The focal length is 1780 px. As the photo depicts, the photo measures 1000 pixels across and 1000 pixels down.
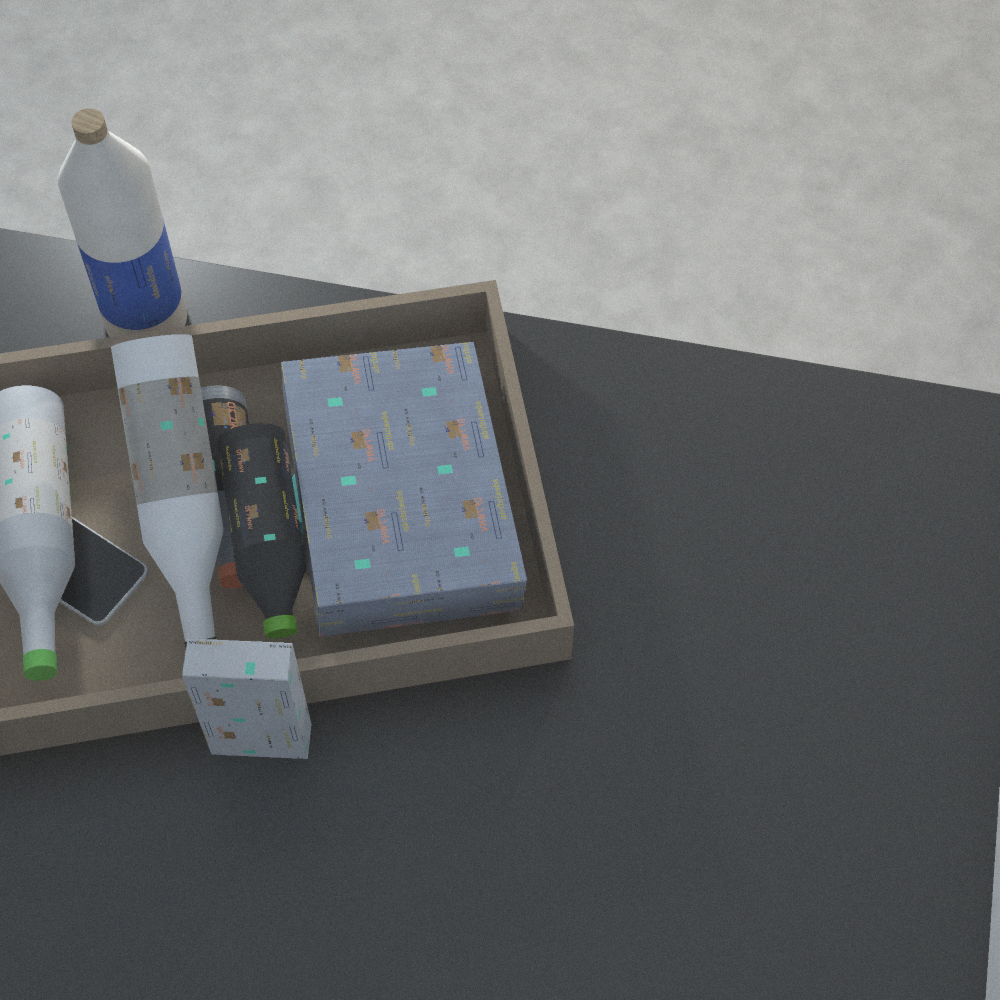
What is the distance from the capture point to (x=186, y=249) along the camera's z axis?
9.914ft

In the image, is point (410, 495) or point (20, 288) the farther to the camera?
point (20, 288)

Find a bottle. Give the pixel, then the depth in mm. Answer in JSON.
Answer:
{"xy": [263, 521], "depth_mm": 1653}

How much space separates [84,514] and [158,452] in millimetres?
182

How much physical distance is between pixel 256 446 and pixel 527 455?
0.262 meters

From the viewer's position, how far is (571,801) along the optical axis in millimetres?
1641

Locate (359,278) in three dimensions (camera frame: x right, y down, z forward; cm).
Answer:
(-23.6, -37.2, 299.3)

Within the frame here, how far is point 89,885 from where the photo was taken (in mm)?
1601

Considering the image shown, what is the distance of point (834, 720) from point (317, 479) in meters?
0.540

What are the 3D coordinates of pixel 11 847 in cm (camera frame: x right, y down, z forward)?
(-44.3, 31.5, 161.8)

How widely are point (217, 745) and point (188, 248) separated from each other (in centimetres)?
155.1

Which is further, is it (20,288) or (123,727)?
(20,288)

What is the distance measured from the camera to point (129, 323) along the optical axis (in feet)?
6.035

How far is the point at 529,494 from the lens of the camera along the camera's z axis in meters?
1.728

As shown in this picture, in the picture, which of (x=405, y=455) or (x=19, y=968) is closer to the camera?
(x=19, y=968)

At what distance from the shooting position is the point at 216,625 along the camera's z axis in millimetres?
1725

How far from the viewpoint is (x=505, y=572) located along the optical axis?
5.448ft

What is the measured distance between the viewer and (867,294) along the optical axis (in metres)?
2.979
